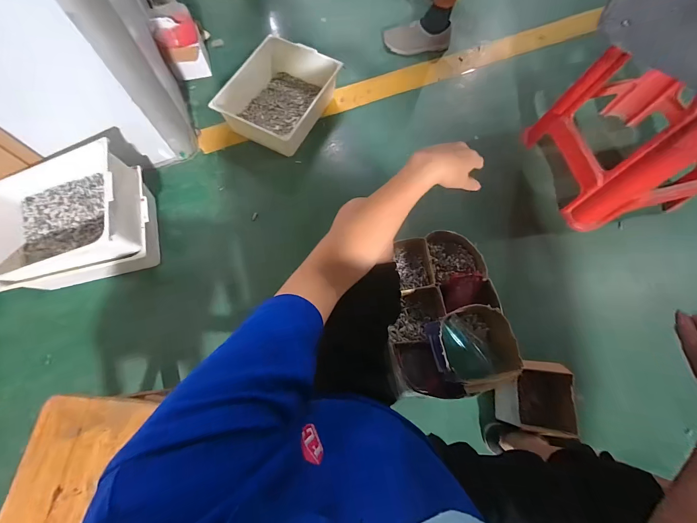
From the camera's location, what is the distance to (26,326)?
0.919 metres

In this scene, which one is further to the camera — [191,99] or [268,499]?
[191,99]

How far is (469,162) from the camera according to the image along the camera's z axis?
428mm

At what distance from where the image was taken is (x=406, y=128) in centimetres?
114.8

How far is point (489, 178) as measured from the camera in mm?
1076

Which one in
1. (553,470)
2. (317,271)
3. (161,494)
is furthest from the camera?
(553,470)

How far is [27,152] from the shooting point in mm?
800

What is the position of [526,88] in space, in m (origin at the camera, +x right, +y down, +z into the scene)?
(0.665, -0.643, 1.148)

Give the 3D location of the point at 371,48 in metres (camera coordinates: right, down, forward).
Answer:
(0.104, -0.972, 1.406)

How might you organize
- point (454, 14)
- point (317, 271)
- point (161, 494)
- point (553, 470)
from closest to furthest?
point (161, 494), point (317, 271), point (553, 470), point (454, 14)

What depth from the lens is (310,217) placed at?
969 millimetres

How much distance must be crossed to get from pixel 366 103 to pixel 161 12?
2.390ft

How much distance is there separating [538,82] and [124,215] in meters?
1.376

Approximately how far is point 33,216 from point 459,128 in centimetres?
131.1

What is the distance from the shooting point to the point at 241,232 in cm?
91.6

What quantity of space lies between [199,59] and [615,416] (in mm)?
1680

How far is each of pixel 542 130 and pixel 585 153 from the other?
0.165 m

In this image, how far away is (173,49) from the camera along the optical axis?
1.023m

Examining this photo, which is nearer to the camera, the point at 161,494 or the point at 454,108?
the point at 161,494

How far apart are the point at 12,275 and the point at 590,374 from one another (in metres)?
1.526

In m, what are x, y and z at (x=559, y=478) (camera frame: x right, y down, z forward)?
(0.297, 0.305, 0.434)

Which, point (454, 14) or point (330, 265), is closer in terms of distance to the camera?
point (330, 265)

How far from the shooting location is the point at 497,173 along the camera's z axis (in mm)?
1049
